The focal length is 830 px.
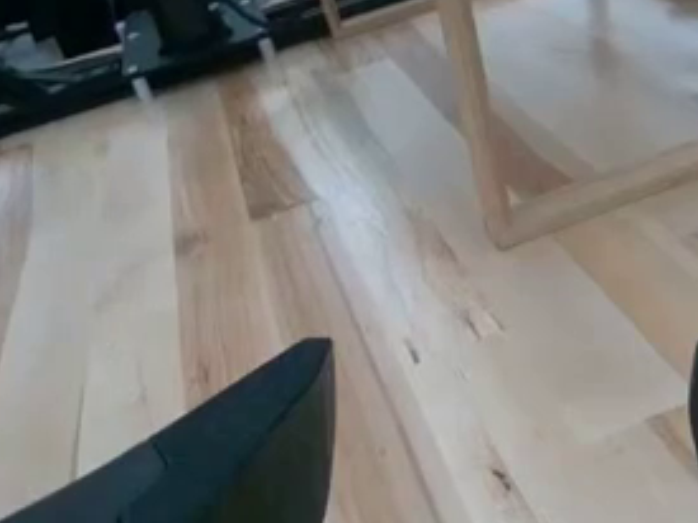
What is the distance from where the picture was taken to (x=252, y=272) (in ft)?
1.375

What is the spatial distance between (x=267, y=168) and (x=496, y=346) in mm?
251

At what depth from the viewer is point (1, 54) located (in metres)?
1.116

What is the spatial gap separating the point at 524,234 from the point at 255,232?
0.509 ft

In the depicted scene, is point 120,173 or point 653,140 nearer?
point 653,140

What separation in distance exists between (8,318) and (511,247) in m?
0.272

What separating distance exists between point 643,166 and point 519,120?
116 millimetres

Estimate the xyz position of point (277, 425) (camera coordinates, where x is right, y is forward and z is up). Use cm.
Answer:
(-0.7, 8.1, -1.6)

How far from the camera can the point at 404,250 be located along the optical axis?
387 mm

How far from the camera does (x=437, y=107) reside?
20.85 inches

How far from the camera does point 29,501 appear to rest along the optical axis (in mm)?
335

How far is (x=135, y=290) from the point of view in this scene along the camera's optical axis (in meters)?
0.442

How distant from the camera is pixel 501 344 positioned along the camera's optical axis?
316 millimetres

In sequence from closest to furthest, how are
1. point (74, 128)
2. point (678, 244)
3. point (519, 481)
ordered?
point (519, 481) < point (678, 244) < point (74, 128)

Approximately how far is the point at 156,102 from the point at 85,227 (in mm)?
201

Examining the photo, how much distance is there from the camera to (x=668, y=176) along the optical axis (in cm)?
37.6

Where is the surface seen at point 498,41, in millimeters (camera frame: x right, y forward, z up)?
(115, 608, 167)

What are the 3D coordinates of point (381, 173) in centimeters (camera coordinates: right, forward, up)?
(2.0, 46.6, 5.0)

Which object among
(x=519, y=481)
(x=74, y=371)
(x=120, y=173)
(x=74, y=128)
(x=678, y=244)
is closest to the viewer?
(x=519, y=481)

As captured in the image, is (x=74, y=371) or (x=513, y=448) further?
(x=74, y=371)

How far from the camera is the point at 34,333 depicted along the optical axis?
437mm

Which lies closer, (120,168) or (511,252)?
(511,252)

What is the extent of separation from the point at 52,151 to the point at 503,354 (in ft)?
1.551
